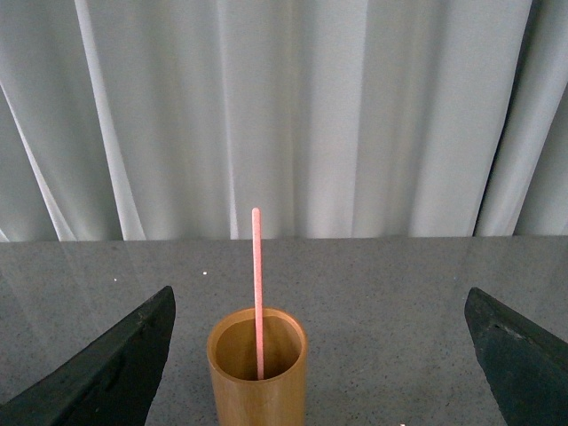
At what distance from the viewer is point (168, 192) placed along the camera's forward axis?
24.38 inches

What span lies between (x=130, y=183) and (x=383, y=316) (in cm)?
45.0

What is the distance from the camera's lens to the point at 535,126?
0.543 m

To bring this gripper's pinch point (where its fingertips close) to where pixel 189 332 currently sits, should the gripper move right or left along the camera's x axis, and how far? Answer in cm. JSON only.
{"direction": "left", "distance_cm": 13.4}

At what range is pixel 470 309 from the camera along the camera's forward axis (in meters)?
0.098

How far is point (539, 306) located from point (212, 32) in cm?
61.2

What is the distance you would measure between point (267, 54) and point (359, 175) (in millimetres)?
238

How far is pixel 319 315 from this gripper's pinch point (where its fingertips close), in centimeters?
40.9

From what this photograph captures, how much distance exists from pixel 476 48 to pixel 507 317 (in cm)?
53.5

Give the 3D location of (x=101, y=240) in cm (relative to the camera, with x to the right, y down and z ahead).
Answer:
(-34.4, 4.4, 66.1)

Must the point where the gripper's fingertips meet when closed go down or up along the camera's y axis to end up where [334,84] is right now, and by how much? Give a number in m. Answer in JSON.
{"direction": "up", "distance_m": 0.219}

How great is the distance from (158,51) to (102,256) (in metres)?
0.354

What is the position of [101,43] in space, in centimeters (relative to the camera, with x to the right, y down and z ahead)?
(-24.1, -23.1, 46.2)

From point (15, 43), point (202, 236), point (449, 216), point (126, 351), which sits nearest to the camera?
point (126, 351)

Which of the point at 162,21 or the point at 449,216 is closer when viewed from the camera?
the point at 162,21

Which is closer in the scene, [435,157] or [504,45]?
[504,45]

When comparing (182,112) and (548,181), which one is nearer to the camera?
(182,112)

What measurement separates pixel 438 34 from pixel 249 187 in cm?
36.5

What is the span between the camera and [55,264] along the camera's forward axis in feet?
1.959

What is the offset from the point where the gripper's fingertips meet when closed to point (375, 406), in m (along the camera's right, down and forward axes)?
(0.090, 0.180, 0.274)

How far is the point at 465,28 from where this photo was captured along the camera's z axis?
1.592ft

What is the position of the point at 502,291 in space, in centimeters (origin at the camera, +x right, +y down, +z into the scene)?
(33.1, 11.2, 53.0)

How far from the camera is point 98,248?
0.633 m

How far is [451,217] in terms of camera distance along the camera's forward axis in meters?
0.646

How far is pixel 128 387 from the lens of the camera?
7.6cm

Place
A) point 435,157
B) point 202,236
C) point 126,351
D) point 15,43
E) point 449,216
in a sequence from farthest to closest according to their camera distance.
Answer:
point 202,236 > point 449,216 > point 435,157 > point 15,43 > point 126,351

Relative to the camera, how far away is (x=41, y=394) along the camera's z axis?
62 mm
